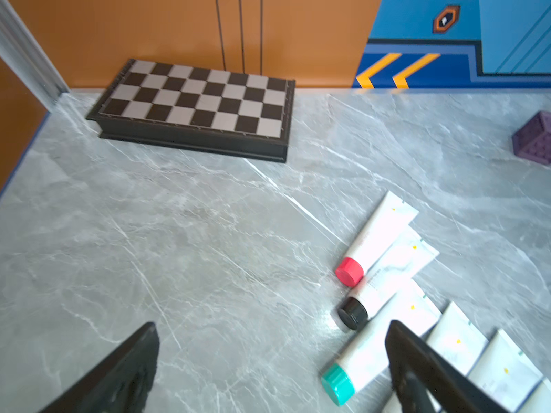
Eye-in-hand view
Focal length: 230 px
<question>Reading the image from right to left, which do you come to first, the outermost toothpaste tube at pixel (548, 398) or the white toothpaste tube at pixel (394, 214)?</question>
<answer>the outermost toothpaste tube</answer>
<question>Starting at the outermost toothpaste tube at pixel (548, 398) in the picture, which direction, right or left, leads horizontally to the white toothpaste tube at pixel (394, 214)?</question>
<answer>left</answer>
